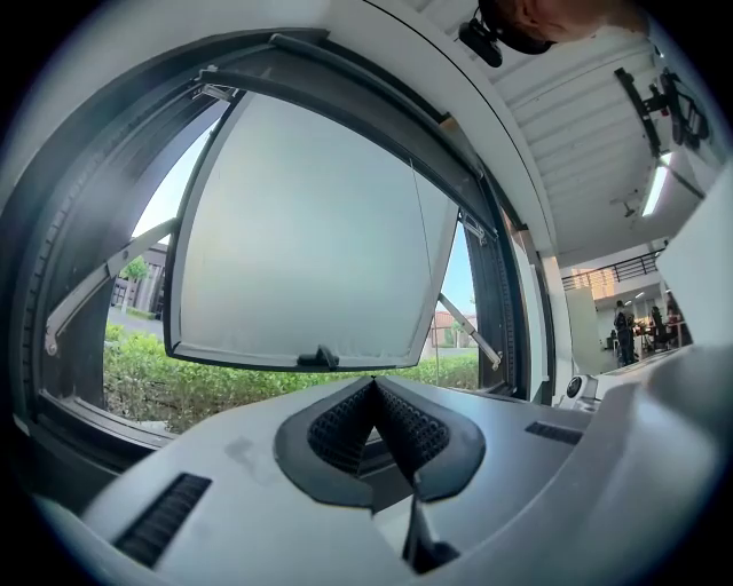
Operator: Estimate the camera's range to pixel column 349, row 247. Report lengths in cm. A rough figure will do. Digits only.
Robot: 46
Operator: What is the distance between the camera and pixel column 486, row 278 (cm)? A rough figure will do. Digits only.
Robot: 49
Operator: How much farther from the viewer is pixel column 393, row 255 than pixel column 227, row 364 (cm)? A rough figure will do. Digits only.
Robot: 21
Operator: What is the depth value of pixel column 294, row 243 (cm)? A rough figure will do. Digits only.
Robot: 39
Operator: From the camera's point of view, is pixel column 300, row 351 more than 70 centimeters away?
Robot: no
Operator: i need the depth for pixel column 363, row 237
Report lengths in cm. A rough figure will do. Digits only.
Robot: 48
